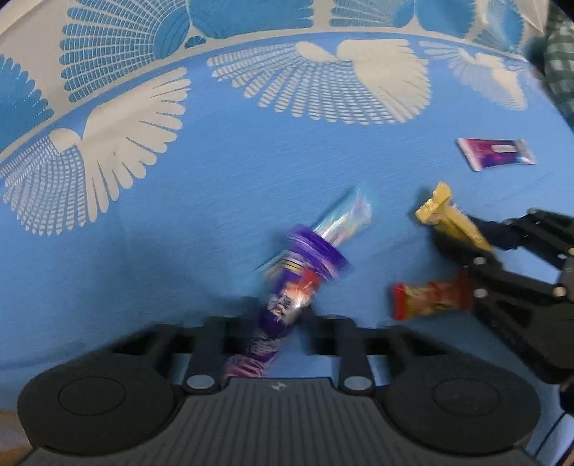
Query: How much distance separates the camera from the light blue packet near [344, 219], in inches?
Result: 7.2
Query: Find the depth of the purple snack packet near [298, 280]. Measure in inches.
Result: 5.5
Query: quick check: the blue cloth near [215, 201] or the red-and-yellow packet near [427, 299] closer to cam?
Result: red-and-yellow packet
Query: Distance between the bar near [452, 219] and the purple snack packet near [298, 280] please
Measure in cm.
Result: 12.9
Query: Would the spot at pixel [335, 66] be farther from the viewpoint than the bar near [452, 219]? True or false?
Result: true
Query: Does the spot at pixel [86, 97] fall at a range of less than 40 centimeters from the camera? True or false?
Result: true
